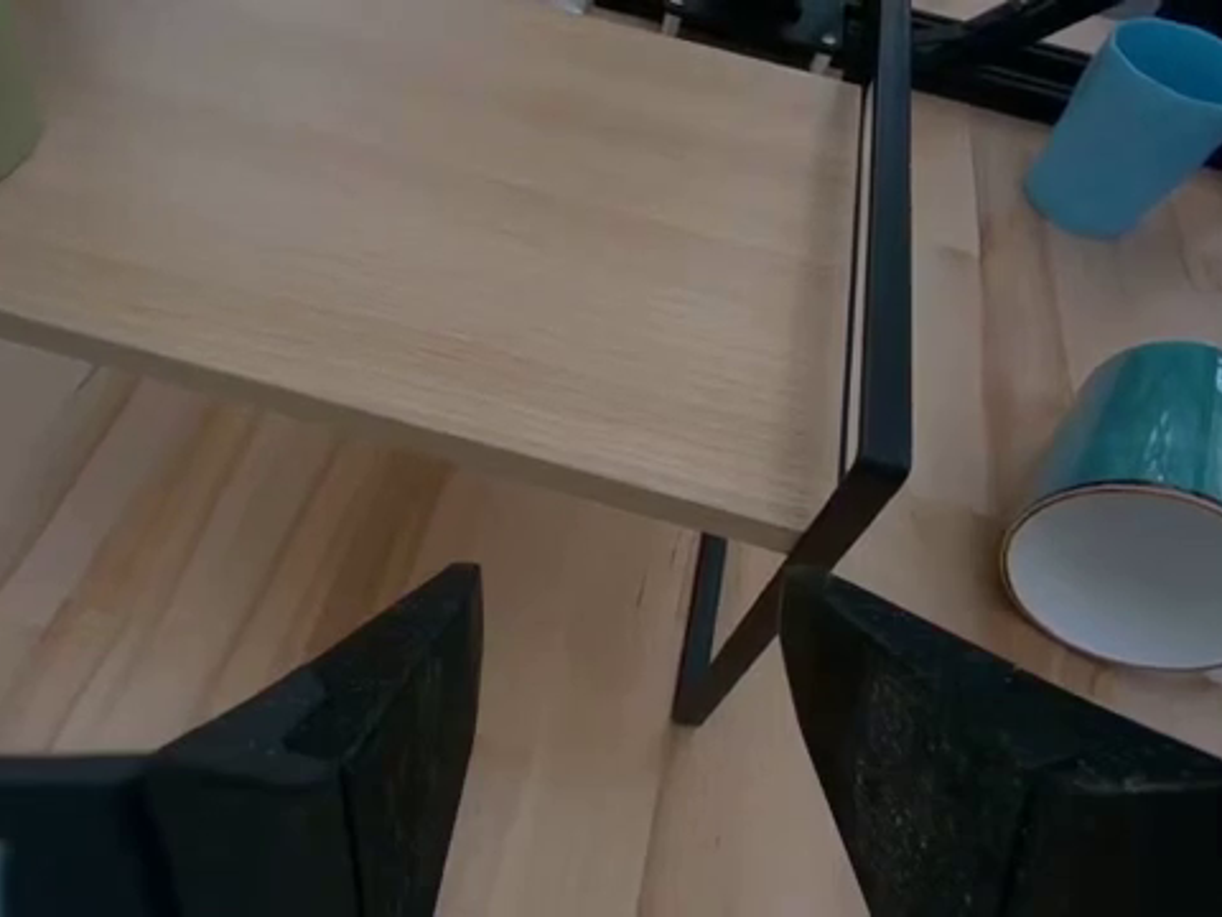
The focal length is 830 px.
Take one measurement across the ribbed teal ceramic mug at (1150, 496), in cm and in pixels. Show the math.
Physical size ≈ 13.9 cm
Opposite edges: (1150, 345), (1150, 666)
Size in the image = 666 - 345 = 321 px
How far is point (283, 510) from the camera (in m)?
0.341
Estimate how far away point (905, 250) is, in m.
0.206
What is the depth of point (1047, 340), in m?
0.460
